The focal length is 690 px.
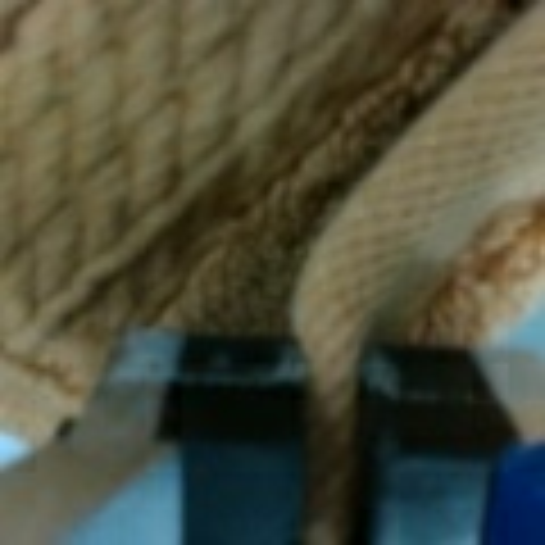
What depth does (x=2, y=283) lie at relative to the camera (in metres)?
0.103
